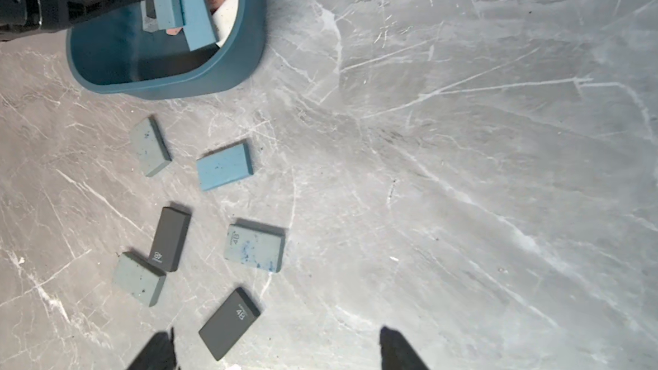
Which way, right or left, should a helper shove the blue eraser at 223,167, as seen by the camera, so the gap between it and the gripper shrinks?
Right.

To bring the blue eraser at 223,167 within the gripper's grasp, should the gripper travel toward the camera image's right side?
No.

